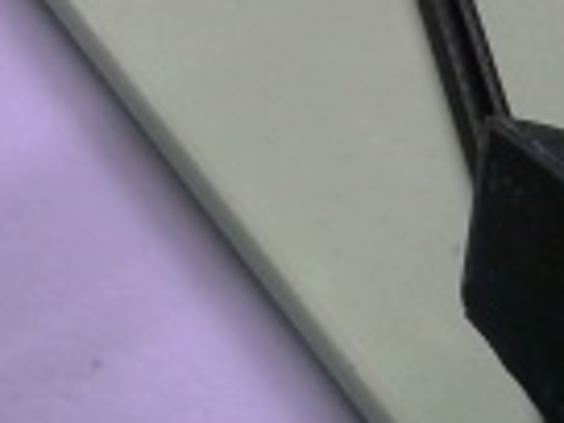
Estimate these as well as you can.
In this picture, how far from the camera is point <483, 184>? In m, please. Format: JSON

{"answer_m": 0.106}

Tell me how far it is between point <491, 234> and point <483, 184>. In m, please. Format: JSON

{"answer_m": 0.006}

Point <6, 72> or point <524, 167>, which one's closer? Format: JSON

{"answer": "point <524, 167>"}

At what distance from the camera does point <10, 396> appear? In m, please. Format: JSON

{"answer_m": 0.151}

